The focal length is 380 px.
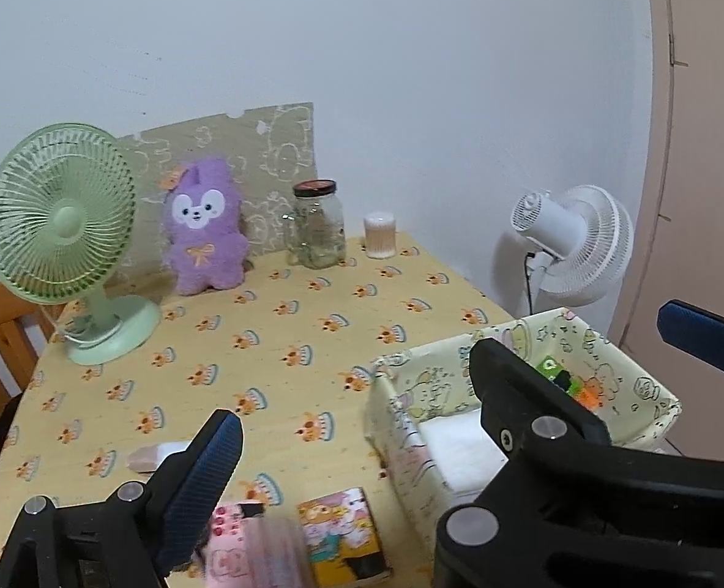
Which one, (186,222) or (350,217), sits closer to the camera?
(186,222)

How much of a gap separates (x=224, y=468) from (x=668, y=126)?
4.271ft

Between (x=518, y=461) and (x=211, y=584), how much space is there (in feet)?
0.85

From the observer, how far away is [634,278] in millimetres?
1057

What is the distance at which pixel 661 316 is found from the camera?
121 mm

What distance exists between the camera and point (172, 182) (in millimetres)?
559

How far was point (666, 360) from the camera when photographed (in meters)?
0.96

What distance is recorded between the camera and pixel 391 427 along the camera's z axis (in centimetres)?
23.5

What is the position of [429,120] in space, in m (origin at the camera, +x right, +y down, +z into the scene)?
(0.134, -0.353, 0.699)

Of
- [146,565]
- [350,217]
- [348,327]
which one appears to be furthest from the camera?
[350,217]

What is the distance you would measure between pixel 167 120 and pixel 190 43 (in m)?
0.14

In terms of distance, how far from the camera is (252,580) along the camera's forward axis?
195mm

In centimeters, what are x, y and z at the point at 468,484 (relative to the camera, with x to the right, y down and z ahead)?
(7.8, 14.1, 24.7)

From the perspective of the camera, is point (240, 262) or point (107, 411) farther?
point (240, 262)

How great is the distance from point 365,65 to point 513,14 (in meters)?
0.39

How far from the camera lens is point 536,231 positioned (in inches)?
27.46

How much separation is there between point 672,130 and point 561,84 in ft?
1.41

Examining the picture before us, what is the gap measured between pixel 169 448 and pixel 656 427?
393 mm

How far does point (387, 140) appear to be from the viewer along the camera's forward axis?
0.69 metres

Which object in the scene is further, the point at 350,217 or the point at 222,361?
the point at 350,217

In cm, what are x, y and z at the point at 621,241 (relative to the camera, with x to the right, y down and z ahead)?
(52.2, -11.2, 62.8)

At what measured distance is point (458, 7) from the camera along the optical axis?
594 mm

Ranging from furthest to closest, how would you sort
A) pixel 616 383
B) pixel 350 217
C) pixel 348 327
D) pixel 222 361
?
pixel 350 217, pixel 348 327, pixel 222 361, pixel 616 383
